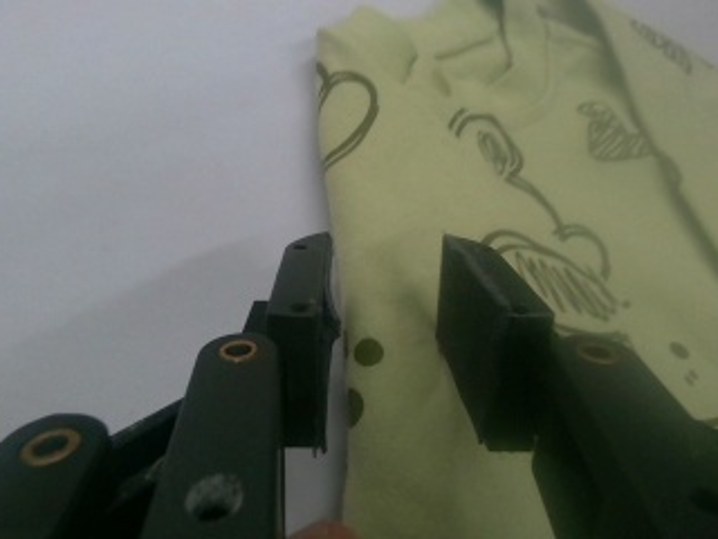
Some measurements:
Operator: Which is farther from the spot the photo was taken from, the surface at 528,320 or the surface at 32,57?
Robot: The surface at 32,57.
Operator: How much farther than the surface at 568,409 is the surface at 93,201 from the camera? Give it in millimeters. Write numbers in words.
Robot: Fifty-two millimetres.
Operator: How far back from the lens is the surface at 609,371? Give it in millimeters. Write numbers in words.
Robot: Sixty-seven millimetres.
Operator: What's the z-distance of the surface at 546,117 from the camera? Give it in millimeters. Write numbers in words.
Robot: One hundred seventy-nine millimetres.
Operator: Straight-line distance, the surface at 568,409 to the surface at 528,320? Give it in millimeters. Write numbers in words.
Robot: Fourteen millimetres.
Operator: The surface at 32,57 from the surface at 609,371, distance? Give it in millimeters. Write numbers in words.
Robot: One hundred fifty-eight millimetres.
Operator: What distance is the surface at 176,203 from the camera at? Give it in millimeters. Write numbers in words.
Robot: One hundred twenty-three millimetres.
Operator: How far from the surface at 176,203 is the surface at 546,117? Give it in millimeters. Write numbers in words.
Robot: One hundred thirty-three millimetres.
